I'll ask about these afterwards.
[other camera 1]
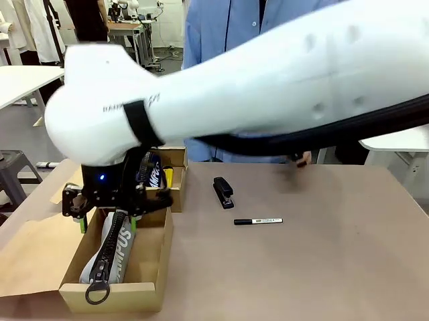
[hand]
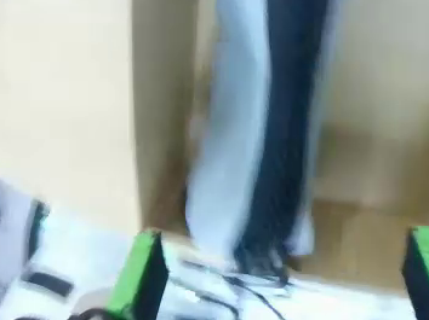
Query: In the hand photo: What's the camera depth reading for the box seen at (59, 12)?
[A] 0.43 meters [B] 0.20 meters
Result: B
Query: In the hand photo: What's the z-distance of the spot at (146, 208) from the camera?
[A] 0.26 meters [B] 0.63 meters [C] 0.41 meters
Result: A
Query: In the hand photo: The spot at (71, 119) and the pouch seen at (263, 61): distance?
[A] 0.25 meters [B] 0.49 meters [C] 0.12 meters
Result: C
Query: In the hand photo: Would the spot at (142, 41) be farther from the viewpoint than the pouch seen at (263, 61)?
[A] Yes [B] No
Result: A
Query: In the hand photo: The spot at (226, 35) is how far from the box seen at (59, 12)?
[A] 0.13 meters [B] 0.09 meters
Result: B
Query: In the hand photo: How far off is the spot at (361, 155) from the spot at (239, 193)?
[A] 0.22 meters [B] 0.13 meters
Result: B
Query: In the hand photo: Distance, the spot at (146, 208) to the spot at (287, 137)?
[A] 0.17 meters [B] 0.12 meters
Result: B
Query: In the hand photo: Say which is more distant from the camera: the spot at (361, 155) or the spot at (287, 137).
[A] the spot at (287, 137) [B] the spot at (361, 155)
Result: B
